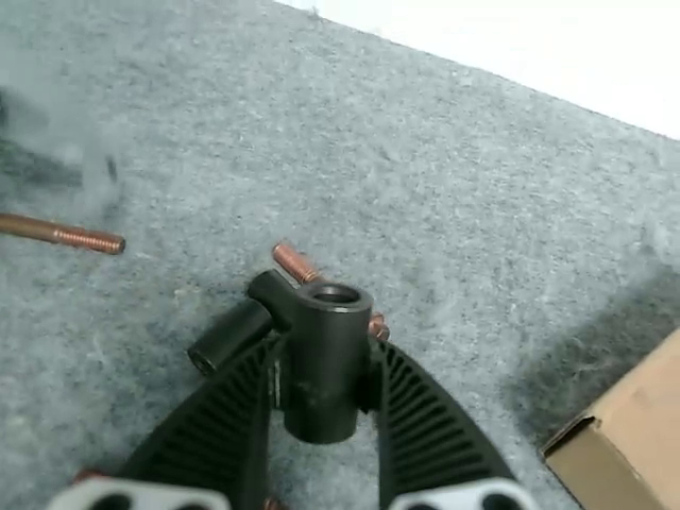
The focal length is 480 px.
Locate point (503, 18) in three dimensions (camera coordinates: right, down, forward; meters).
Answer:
(0.120, -0.190, 0.386)

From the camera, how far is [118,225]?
245 millimetres

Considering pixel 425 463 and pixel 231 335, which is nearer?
pixel 425 463

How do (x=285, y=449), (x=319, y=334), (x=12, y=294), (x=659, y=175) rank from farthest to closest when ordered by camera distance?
(x=659, y=175) → (x=12, y=294) → (x=285, y=449) → (x=319, y=334)

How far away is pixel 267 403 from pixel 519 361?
0.507 feet

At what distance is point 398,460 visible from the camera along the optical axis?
0.087 metres

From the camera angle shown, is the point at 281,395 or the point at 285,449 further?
the point at 285,449

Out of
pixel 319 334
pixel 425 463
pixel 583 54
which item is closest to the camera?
pixel 425 463

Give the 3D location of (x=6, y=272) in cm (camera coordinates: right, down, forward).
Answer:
(-15.7, 0.8, 21.8)

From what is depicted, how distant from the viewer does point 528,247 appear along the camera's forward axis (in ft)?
0.909

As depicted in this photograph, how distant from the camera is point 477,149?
33.7cm

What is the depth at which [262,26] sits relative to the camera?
0.416 meters

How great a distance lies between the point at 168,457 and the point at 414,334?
15.8cm

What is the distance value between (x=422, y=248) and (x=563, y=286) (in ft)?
0.257

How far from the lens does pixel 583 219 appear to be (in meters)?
0.300

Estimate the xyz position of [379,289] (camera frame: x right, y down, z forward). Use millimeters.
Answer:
(14, 17, 241)

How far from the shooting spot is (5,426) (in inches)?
6.88

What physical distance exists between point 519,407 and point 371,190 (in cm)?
14.7

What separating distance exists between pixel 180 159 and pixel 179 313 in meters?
0.110

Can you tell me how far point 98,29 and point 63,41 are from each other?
1.19 inches

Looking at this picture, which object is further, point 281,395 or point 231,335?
point 231,335

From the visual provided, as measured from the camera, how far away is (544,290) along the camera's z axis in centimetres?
25.6

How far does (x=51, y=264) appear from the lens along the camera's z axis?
8.83 inches
